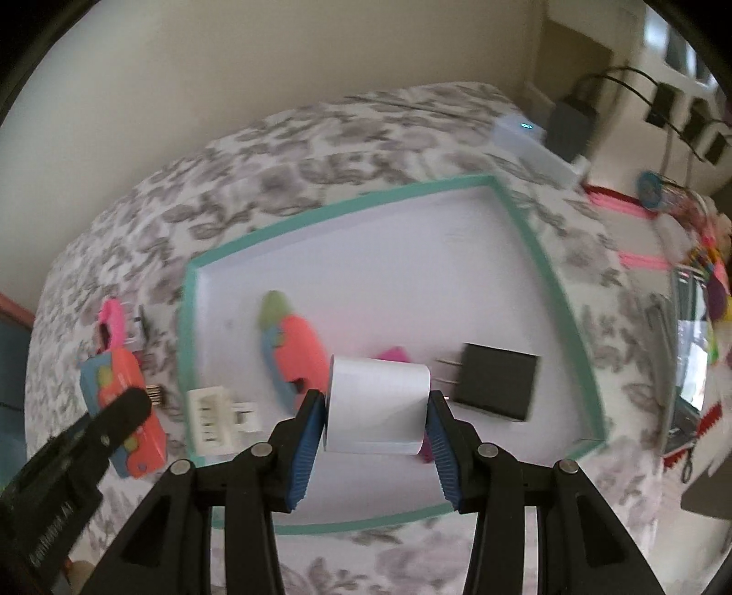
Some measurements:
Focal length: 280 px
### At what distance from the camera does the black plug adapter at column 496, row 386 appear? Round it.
15cm

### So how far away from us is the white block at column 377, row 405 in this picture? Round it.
11cm

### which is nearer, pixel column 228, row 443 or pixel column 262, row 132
pixel column 228, row 443

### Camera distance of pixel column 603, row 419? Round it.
13cm

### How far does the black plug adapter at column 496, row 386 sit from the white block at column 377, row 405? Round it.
9cm

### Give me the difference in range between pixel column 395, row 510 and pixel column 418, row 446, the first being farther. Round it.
5cm

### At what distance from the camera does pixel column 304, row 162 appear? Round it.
27cm

